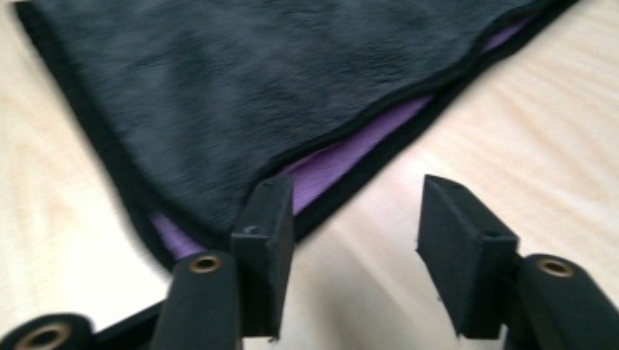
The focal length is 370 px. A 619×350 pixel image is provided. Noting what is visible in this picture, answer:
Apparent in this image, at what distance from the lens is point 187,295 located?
61 mm

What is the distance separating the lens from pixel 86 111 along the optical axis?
0.591ft

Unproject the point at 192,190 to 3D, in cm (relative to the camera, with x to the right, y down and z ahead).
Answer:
(-4.8, 0.6, 15.0)

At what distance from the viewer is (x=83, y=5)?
218 millimetres

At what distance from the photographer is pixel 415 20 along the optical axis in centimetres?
19.1

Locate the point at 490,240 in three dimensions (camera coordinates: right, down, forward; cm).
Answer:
(3.4, 1.2, 6.7)

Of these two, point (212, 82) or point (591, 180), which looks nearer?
point (591, 180)

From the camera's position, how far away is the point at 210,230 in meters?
0.139

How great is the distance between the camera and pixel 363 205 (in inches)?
5.64

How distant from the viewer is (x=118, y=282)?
134mm

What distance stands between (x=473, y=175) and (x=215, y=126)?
4.45 inches

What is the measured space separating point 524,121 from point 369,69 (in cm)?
7.4

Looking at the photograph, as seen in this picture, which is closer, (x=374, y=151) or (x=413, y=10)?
(x=374, y=151)

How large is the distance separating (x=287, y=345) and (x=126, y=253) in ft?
0.231

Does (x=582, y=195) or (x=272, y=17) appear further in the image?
(x=272, y=17)

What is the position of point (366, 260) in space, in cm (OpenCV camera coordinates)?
(2.1, 3.1, 13.1)

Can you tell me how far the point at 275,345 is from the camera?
11.8cm

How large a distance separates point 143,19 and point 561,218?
0.748 ft

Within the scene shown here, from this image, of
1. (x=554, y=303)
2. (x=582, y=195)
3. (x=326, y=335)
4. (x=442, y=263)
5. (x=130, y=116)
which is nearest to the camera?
(x=554, y=303)

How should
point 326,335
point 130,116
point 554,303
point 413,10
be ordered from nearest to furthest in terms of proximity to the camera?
point 554,303
point 326,335
point 130,116
point 413,10

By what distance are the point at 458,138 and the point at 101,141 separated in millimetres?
161

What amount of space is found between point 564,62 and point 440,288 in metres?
0.160

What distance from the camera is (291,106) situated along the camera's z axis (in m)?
0.166
